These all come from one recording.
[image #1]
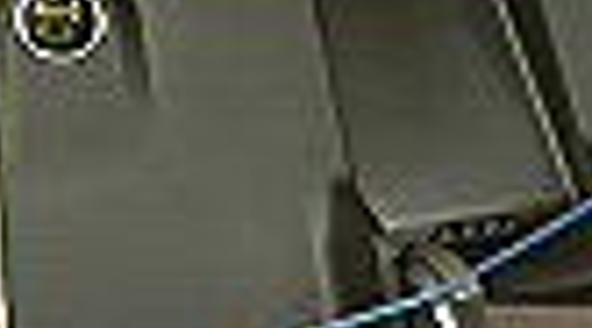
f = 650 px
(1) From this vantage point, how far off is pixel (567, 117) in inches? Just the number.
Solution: 20.2
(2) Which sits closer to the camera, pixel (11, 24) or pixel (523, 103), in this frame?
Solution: pixel (11, 24)
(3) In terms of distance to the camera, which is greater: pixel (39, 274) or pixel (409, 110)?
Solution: pixel (409, 110)
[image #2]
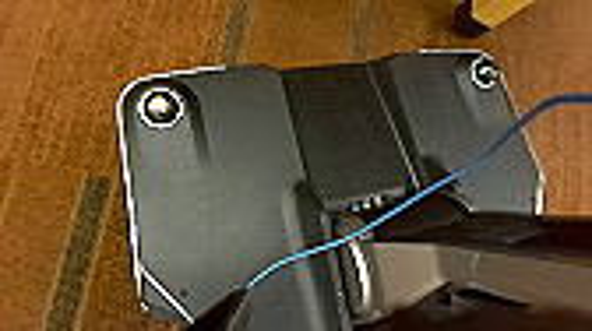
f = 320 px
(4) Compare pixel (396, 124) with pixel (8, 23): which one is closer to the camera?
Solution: pixel (396, 124)
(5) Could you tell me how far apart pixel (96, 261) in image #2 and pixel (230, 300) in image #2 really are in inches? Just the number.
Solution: 25.2
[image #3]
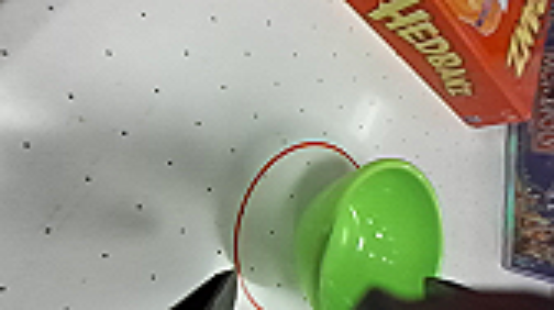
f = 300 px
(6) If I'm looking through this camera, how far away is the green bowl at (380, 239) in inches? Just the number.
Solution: 8.5
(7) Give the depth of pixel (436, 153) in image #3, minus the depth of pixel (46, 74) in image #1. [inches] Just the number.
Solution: -4.6
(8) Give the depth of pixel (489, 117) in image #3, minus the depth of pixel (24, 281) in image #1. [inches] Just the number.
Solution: -3.6
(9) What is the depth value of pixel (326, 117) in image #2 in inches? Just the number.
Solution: 20.0
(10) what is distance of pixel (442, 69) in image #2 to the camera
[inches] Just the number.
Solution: 22.1
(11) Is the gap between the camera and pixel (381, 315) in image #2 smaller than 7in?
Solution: no
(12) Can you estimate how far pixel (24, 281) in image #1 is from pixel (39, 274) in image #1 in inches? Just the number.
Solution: 0.3
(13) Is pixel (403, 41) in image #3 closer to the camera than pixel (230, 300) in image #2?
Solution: no
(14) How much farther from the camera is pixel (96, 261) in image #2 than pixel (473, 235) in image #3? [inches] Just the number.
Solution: 10.8
